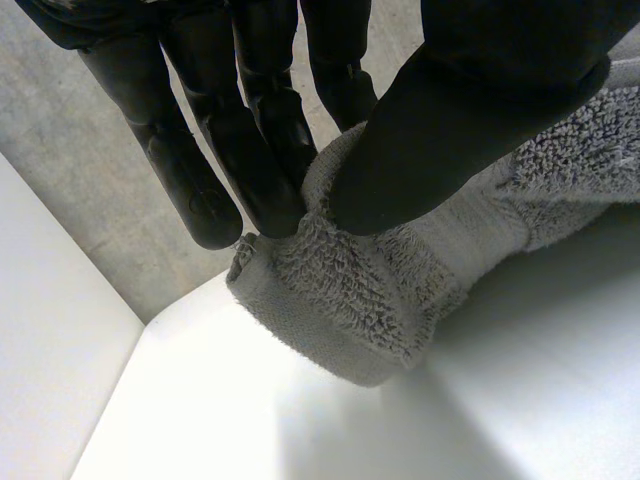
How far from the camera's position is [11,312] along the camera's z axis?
40.0 centimetres

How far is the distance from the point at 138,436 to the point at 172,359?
10.7 centimetres

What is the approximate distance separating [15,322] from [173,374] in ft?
0.547

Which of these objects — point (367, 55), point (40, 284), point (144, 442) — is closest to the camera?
point (144, 442)

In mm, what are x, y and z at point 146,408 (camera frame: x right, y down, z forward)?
(-176, 167, 394)

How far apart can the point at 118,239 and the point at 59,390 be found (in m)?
0.252

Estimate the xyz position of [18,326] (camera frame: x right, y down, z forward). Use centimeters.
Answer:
(-31.0, 8.5, 39.9)

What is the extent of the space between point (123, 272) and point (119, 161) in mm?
170

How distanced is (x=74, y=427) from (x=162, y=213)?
1.018 ft

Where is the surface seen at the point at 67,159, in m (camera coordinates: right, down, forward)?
(-0.360, -0.119, 0.553)

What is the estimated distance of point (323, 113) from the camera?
60.8 centimetres

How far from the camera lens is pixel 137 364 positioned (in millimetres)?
500

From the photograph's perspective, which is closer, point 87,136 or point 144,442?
point 144,442

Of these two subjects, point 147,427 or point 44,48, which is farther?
point 44,48

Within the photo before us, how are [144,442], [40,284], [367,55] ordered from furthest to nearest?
[367,55]
[40,284]
[144,442]

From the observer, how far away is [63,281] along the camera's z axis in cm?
50.2

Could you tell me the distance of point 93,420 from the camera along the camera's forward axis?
41.9 cm

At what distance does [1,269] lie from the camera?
420 mm

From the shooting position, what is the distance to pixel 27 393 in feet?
1.199

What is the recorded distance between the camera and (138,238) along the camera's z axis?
0.600 m

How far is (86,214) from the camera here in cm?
57.6

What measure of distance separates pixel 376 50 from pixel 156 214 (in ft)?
1.380

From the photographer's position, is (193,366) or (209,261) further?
(209,261)
